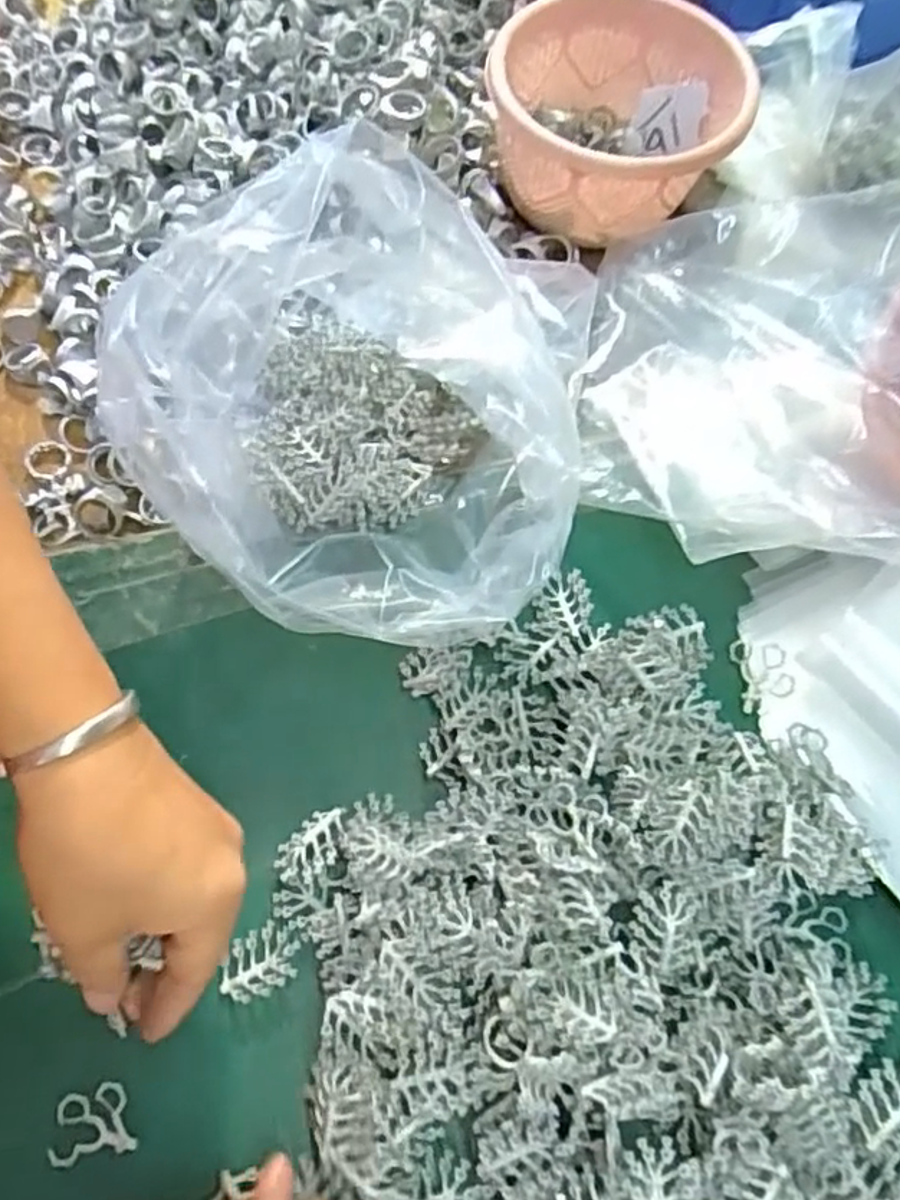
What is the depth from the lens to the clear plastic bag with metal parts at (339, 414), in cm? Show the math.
Opposite edges: (200, 215), (497, 631)
True size across the line of sight ≈ 22.3 cm
Apparent size = sqrt((497 - 200)^2 + (631 - 215)^2) = 511 px
Focal length ≈ 840 px
Depth = focal length * true size / apparent size = 840 * 22.3 / 511 = 36.7 cm
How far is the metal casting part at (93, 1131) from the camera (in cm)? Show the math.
Opposite edges: (47, 1158), (136, 1135)
True size across the line of sight ≈ 3.7 cm
Apparent size = sqrt((136 - 47)^2 + (1158 - 1135)^2) = 92 px
Depth = focal length * true size / apparent size = 840 * 3.7 / 92 = 33.8 cm
